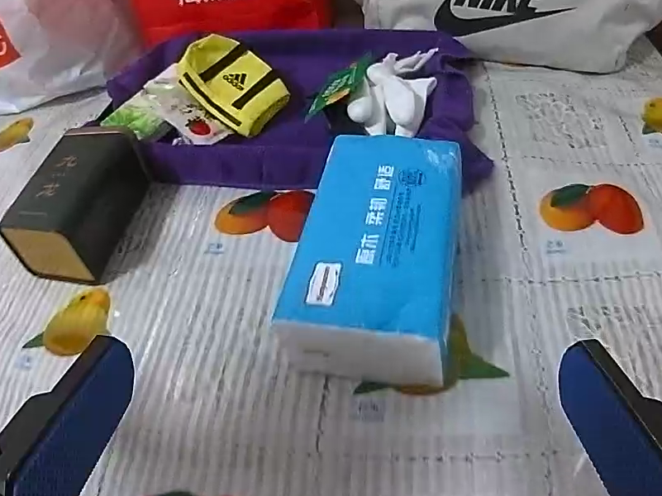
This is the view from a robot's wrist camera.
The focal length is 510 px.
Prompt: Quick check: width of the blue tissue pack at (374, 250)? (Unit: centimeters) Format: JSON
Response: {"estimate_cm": 9.0}

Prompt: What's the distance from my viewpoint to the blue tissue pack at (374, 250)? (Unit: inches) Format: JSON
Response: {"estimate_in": 10.8}

